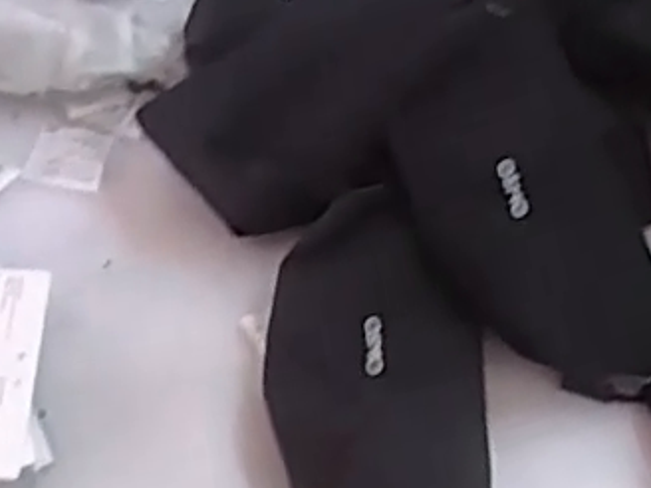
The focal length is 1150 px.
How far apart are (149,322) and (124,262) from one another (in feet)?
0.12

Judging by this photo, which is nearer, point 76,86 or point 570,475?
point 570,475

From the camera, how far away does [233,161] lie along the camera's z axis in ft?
1.82

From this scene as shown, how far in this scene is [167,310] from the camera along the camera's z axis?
527 millimetres

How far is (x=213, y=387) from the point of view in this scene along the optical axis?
501 millimetres

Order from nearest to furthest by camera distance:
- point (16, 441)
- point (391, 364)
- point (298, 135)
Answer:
point (16, 441) < point (391, 364) < point (298, 135)

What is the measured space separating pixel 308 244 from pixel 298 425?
0.09m

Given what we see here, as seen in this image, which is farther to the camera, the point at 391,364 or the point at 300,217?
the point at 300,217

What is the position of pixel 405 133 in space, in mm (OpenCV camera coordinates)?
(38, -52, 541)

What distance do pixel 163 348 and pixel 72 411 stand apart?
4.9 cm

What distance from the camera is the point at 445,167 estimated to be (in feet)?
1.75

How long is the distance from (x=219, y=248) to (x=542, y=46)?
18.1cm

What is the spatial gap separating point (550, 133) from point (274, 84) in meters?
0.13

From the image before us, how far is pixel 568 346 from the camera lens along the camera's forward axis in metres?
0.53

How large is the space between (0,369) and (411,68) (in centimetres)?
23.6

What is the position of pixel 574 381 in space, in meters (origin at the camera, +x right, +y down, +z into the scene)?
(0.113, 0.063, 0.529)

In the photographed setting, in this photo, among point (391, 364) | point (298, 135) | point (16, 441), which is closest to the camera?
point (16, 441)

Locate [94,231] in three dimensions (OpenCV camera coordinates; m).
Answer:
(-0.113, -0.006, 0.557)

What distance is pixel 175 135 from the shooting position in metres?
0.55

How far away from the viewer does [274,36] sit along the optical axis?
566mm

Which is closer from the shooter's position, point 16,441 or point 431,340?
point 16,441

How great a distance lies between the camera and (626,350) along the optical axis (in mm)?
531

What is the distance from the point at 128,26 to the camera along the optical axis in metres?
0.60
